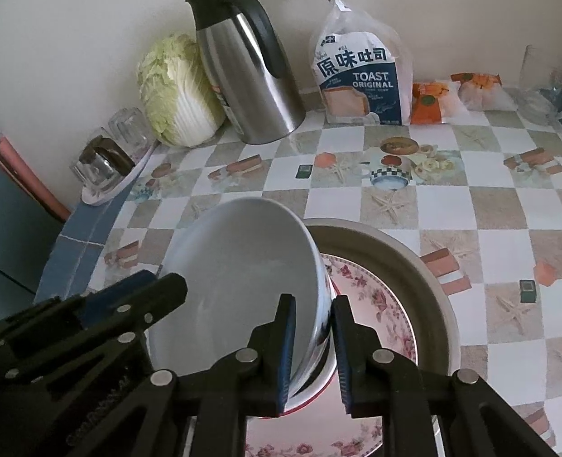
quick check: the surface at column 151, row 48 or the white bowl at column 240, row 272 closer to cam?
That would be the white bowl at column 240, row 272.
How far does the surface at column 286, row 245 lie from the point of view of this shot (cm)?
15.3 centimeters from the camera.
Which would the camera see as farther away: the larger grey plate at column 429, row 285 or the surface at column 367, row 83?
The surface at column 367, row 83.
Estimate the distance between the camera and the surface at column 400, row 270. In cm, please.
The camera is 20.1 centimeters from the surface at column 400, row 270.
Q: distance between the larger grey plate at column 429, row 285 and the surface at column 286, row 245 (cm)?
Roughly 11.4 centimeters.
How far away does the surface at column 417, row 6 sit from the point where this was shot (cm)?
30.1 centimeters, roughly.
